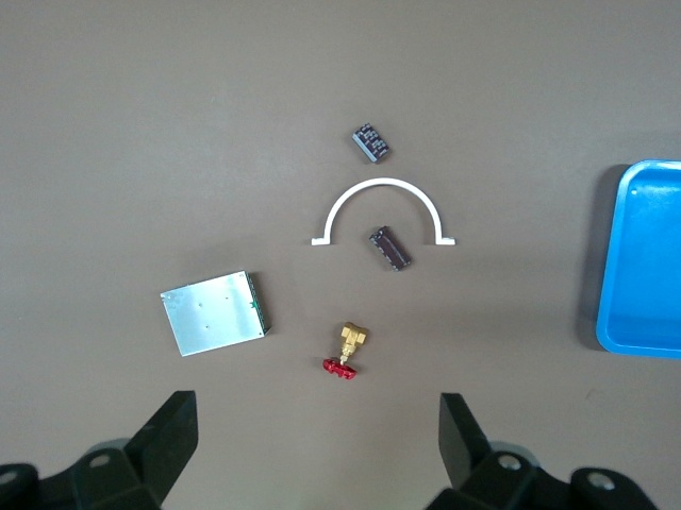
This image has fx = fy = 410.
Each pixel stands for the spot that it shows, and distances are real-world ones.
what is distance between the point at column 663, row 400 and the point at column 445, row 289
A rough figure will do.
Approximately 36 centimeters.
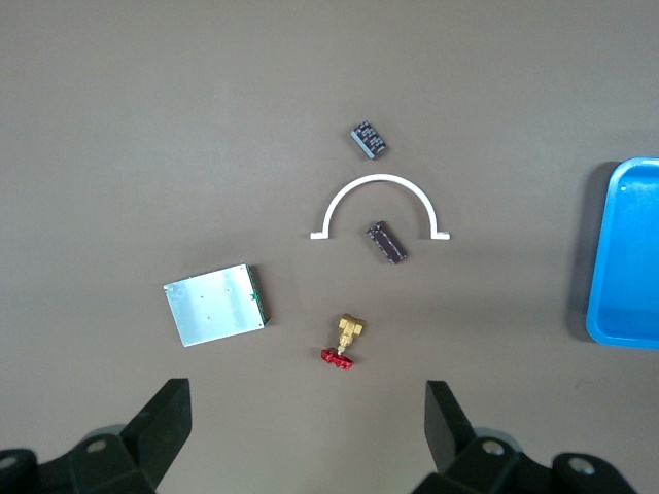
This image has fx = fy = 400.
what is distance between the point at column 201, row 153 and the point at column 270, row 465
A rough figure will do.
Approximately 51 centimeters.
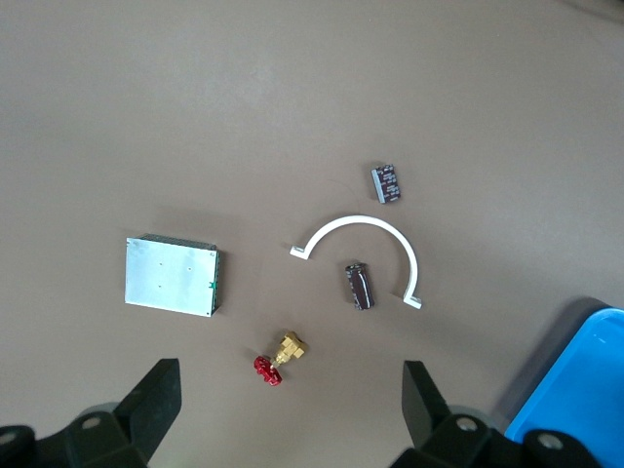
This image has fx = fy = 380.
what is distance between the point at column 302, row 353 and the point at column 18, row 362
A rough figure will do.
Approximately 47 centimeters.
